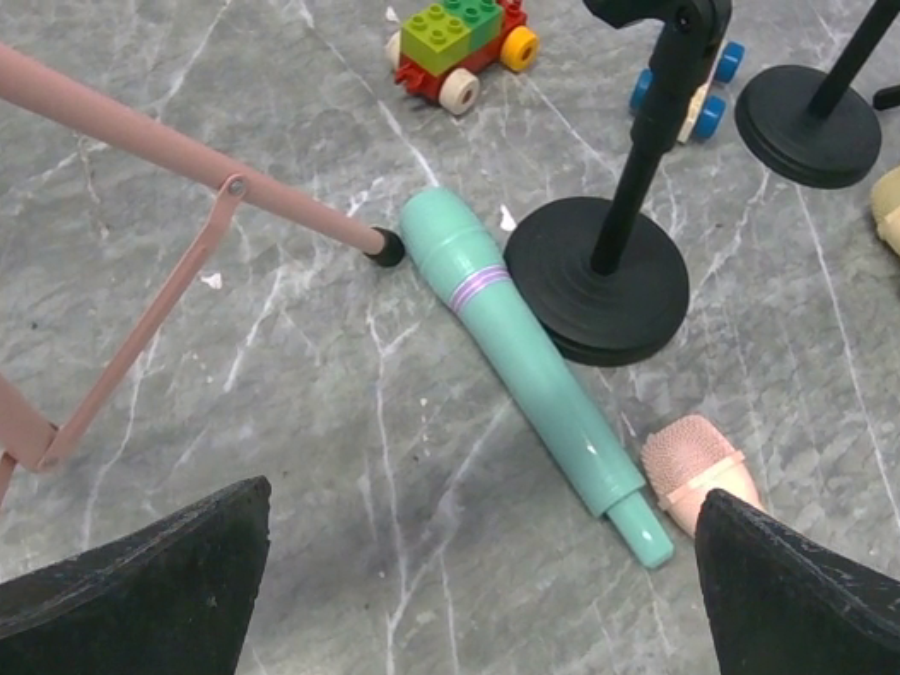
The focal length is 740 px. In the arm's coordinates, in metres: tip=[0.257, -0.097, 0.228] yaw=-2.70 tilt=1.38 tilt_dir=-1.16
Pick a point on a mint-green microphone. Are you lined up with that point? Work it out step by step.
Mint-green microphone: pixel (455, 252)
Spot straight below the gripper: (418, 669)
Offset right in the picture ≈ 0.002 m
Offset up in the picture ≈ 0.208 m
Picture right, in the arm's axes = (cos(yaw), sin(yaw)) = (cos(-2.70), sin(-2.70)) = (-0.904, -0.427)
Picture up, in the arm's axes = (-sin(yaw), cos(yaw)) = (0.427, -0.904)
Move = offset right × picture right + offset up × picture up = 0.002 × (-0.904, -0.427) + 0.208 × (0.427, -0.904) = (0.087, -0.189) m
New position = tip + move = (0.257, -0.097) + (0.087, -0.189) = (0.344, -0.286) m
Length of the move = √(0.087² + (-0.189)²) = 0.208 m
Lined up (within 0.02 m)? 0.208 ≥ 0.02, so no
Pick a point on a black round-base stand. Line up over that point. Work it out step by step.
Black round-base stand: pixel (610, 315)
Spot straight below the gripper: (418, 669)
Offset right in the picture ≈ 0.095 m
Offset up in the picture ≈ 0.195 m
Picture right, in the arm's axes = (cos(yaw), sin(yaw)) = (cos(-2.70), sin(-2.70)) = (-0.904, -0.427)
Picture up, in the arm's axes = (-sin(yaw), cos(yaw)) = (0.427, -0.904)
Move = offset right × picture right + offset up × picture up = 0.095 × (-0.904, -0.427) + 0.195 × (0.427, -0.904) = (-0.003, -0.217) m
New position = tip + move = (0.257, -0.097) + (-0.003, -0.217) = (0.254, -0.314) m
Length of the move = √((-0.003)² + (-0.217)²) = 0.217 m
Already lined up (within 0.02 m)? 0.217 ≥ 0.02, so no
